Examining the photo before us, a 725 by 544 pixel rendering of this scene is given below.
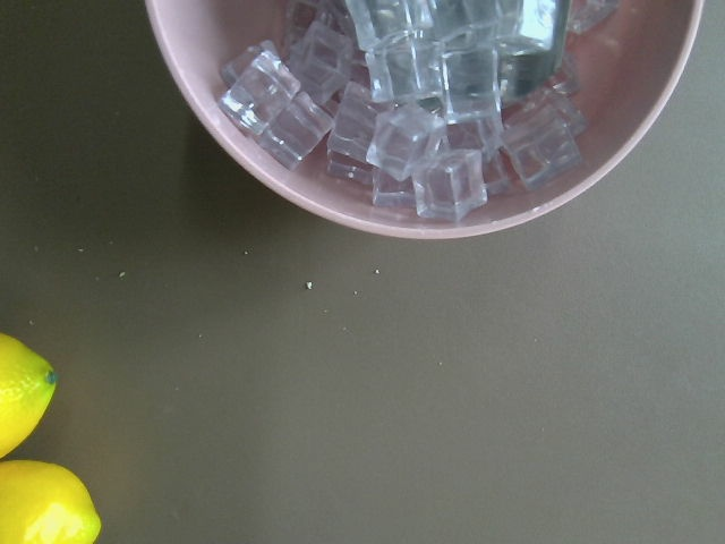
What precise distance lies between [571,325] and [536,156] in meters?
0.124

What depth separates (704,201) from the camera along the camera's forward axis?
29.4cm

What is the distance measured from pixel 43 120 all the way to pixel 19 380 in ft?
0.434

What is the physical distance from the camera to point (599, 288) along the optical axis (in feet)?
0.965

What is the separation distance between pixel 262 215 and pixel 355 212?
9.4 cm

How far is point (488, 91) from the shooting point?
0.647ft

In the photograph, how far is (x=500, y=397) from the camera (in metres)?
0.296

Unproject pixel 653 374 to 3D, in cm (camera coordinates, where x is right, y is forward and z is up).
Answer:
(16.5, 29.9, -6.0)

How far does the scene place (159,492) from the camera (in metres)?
0.288

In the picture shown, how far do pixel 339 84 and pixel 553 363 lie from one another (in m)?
0.191

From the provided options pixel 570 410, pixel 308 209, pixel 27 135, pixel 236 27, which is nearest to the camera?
pixel 308 209

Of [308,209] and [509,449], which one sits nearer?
[308,209]

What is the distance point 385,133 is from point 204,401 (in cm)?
17.7

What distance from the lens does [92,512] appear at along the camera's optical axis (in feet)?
0.830

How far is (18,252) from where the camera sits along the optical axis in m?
0.275

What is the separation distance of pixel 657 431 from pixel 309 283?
0.713 feet

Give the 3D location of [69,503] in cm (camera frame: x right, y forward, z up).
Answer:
(-13.8, 24.4, -10.9)

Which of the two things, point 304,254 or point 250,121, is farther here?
point 304,254

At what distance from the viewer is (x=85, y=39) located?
269 mm

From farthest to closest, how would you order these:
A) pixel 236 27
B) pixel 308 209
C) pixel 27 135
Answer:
pixel 27 135
pixel 236 27
pixel 308 209

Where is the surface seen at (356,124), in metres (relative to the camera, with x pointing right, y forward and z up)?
(-0.003, 0.220, 0.061)

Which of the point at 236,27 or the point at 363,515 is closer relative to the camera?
the point at 236,27

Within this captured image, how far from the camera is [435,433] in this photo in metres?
0.295
